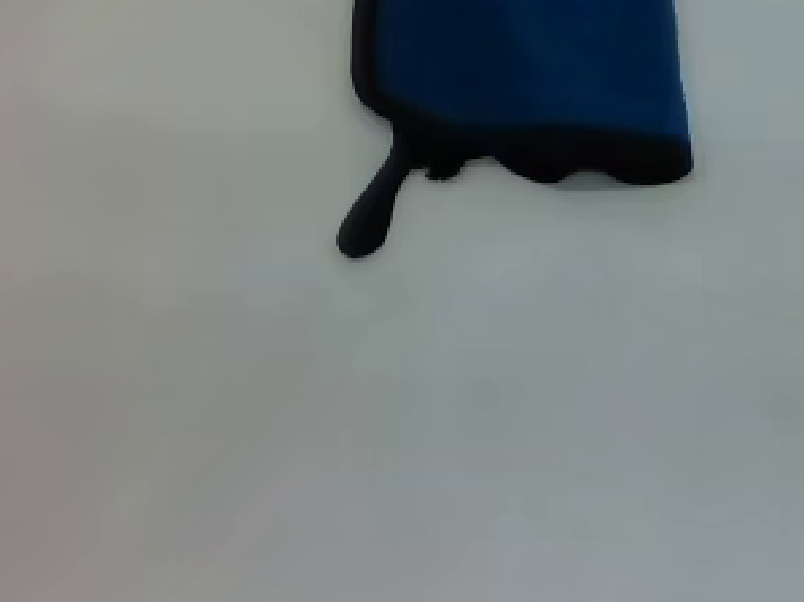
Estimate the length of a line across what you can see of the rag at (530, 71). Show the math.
Actual span ≈ 11.1 cm
Opposite edges: (354, 73), (679, 70)
Apparent span = sqrt((679 - 354)^2 + (73 - 70)^2) = 325 px
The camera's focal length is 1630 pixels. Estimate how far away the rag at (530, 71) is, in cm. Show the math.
Depth = focal length * actual span / apparent span = 1630 * 11.1 / 325 = 55.7 cm
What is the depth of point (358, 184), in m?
0.54
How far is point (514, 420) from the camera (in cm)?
50.1
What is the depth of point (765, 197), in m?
0.54
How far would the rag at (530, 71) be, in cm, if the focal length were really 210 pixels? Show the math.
Depth = focal length * actual span / apparent span = 210 * 11.1 / 325 = 7.2 cm
